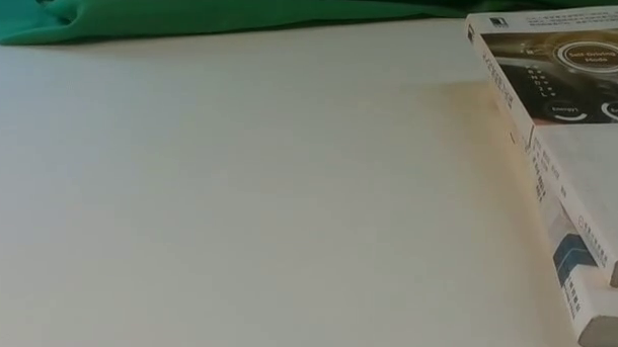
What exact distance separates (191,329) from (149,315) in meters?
0.020

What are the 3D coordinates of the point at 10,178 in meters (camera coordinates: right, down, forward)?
(-0.147, 0.003, 0.453)

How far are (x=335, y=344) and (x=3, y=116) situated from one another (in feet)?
0.850

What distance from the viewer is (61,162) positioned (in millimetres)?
465

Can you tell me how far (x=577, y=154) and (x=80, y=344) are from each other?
21.7 cm

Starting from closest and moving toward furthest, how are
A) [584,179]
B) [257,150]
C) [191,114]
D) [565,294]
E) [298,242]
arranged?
[565,294]
[584,179]
[298,242]
[257,150]
[191,114]

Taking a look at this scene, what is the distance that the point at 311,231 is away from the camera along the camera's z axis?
41.0 cm

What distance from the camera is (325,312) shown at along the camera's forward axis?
1.188 feet

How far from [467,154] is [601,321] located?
0.162m

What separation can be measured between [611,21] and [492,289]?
20.4 cm

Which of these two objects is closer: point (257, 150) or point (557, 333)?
point (557, 333)

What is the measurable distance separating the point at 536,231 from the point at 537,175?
0.027m

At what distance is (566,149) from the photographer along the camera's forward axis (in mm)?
388

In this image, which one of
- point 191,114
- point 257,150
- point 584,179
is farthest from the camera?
point 191,114

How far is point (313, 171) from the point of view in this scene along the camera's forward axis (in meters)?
0.454

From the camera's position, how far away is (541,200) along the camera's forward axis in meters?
0.393

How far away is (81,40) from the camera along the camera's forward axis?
0.594 meters

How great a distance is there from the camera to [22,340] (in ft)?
1.151

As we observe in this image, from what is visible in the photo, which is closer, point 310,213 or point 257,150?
point 310,213

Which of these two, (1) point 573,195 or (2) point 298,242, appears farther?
(2) point 298,242

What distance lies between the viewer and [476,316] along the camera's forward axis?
358 mm

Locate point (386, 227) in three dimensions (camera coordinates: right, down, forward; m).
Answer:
(0.035, 0.024, 0.412)

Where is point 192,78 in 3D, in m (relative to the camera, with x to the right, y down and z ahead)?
(-0.069, -0.056, 0.546)
